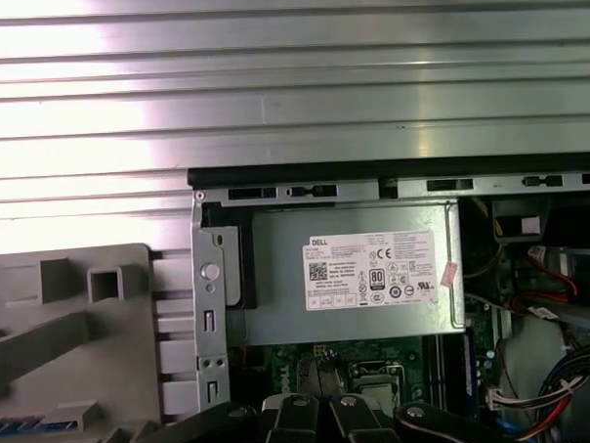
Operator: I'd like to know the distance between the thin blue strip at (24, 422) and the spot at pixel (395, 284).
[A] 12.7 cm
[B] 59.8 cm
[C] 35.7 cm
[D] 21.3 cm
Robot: C
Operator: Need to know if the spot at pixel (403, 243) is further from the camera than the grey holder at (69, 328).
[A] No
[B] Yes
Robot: A
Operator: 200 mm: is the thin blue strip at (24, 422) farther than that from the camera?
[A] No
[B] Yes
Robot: B
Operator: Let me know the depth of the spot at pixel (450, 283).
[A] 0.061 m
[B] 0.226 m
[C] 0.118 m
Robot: B
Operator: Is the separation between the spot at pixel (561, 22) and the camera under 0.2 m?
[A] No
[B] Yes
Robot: A
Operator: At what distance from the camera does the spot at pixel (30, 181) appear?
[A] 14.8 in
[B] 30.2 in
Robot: A
